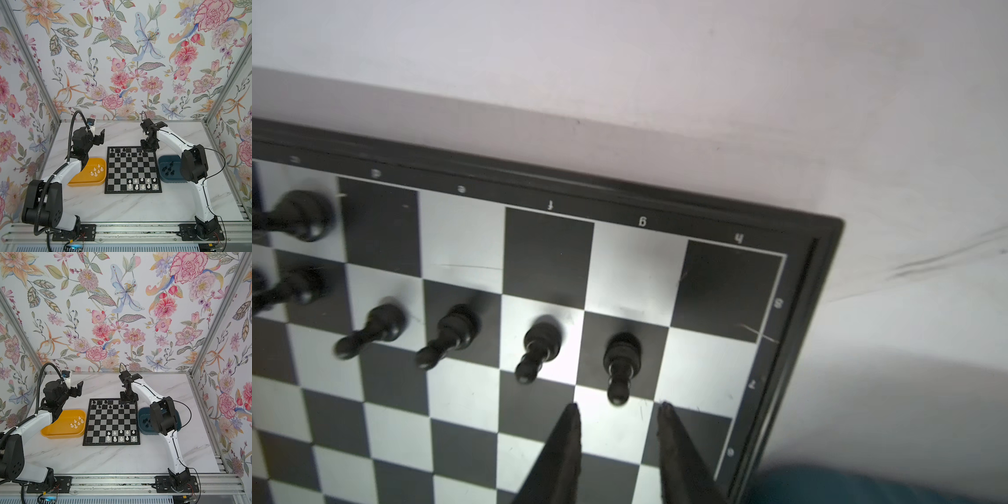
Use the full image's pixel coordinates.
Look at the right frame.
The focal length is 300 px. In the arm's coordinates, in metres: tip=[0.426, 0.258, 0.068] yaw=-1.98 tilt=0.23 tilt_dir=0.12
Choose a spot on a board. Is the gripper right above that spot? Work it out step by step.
Board: pixel (460, 229)
Where the gripper would land: (616, 389)
Gap right in the image ≈ -0.065 m
Gap up in the image ≈ 0.050 m
Image right, in the arm's axes = (cos(yaw), sin(yaw)) = (cos(-1.98), sin(-1.98)) = (-0.398, -0.917)
Image up, in the arm's axes = (-sin(yaw), cos(yaw)) = (0.917, -0.398)
Move = gap right * image right + gap up * image up = -0.065 * (-0.398, -0.917) + 0.050 * (0.917, -0.398) = (0.072, 0.040) m
Target = tip + move = (0.426, 0.258) + (0.072, 0.040) = (0.498, 0.298) m
Length of the move = sqrt(0.072^2 + 0.040^2) = 0.082 m
Lined up (within 0.02 m)? 0.082 >= 0.02, so no
